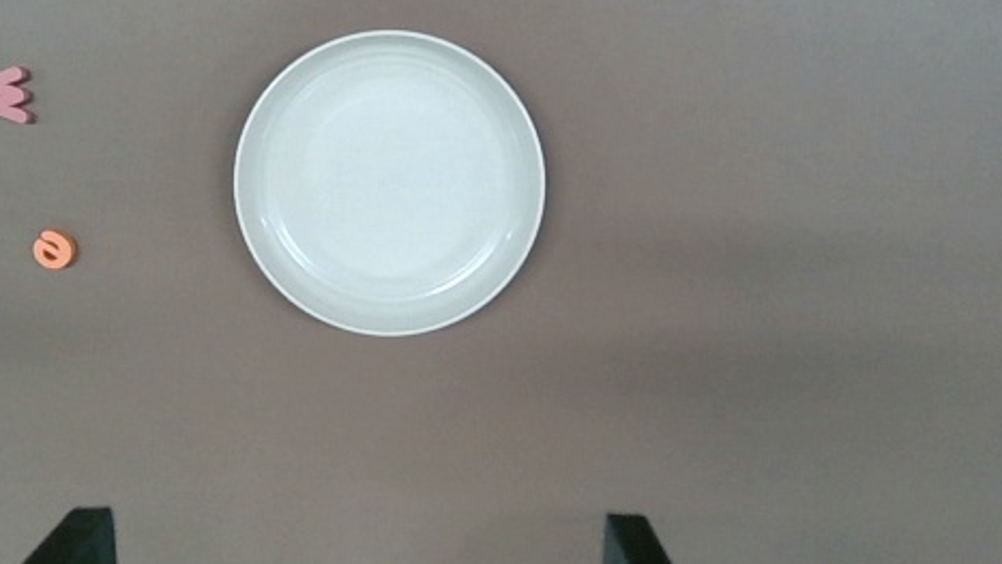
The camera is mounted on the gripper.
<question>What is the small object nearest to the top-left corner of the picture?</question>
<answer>It is a pink piece shaped like a letter, partly cut off by the edge of the picture.</answer>
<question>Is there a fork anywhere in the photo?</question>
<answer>No, there is no fork in the photo.</answer>
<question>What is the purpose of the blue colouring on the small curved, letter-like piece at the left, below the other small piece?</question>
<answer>That piece is orange, not blue.</answer>
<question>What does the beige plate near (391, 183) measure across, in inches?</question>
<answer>7.9 inches</answer>
